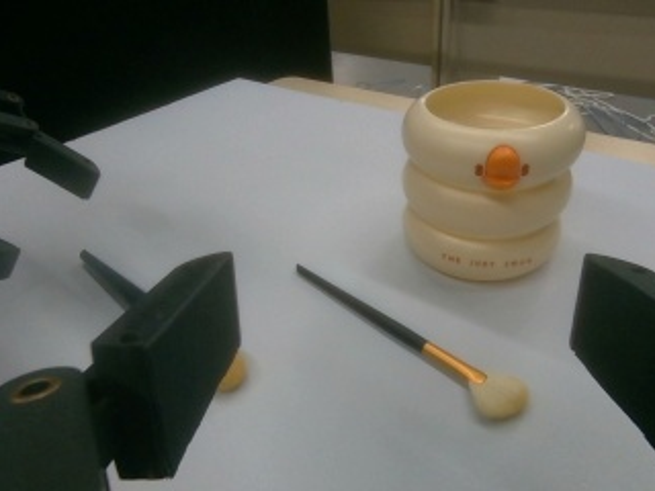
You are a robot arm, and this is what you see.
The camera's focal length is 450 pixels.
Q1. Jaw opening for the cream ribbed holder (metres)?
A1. Roughly 0.093 m.

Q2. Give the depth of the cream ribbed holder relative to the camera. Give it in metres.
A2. Roughly 0.222 m.

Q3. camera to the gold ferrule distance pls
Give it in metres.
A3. Roughly 0.216 m.

